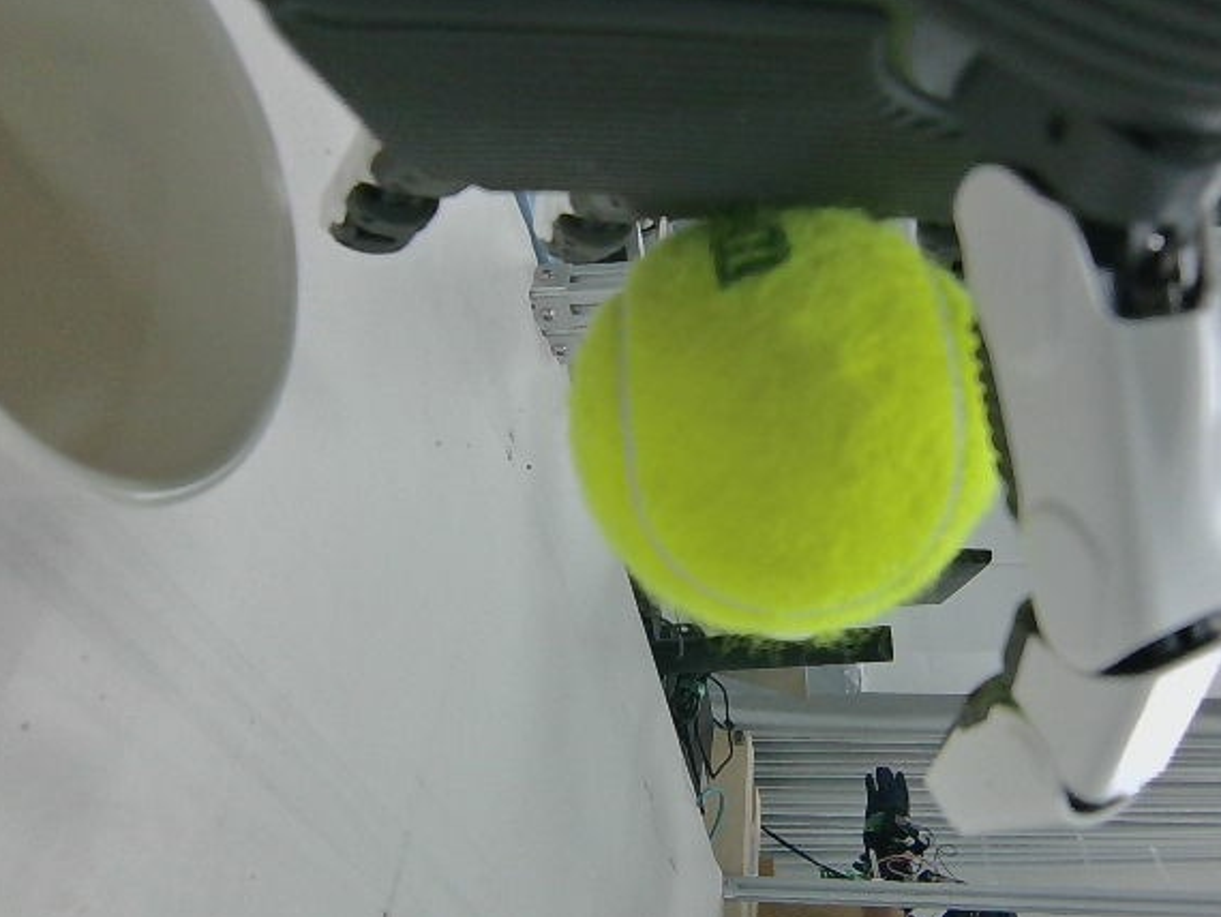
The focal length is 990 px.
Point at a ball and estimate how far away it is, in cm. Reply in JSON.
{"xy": [785, 427], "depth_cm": 11.1}
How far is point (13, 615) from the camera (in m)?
0.24
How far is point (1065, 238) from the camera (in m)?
0.07
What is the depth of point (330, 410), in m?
0.39
